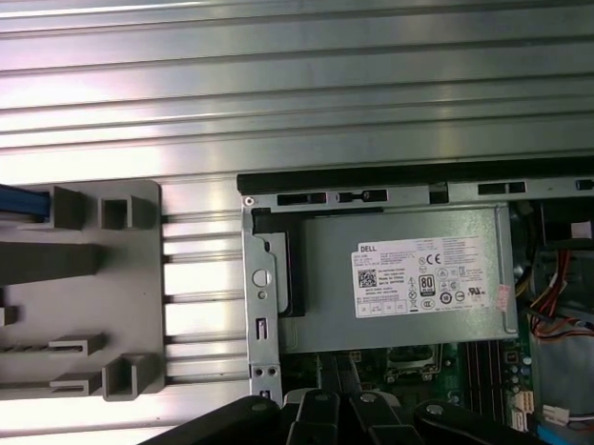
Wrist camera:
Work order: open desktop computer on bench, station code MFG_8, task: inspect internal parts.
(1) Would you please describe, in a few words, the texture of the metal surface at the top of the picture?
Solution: Ribbed, with long parallel grooves
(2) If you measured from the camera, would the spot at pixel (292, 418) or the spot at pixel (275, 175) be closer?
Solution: The spot at pixel (292, 418).
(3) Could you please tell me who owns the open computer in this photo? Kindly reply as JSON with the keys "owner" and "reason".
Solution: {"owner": null, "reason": "I can't tell who owns the computer from the photo."}
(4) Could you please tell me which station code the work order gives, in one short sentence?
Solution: The work order gives the station code MFG_8.
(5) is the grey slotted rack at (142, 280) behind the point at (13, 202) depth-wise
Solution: Yes.
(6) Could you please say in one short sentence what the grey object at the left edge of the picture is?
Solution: It is a grey holder with slots and square sockets.
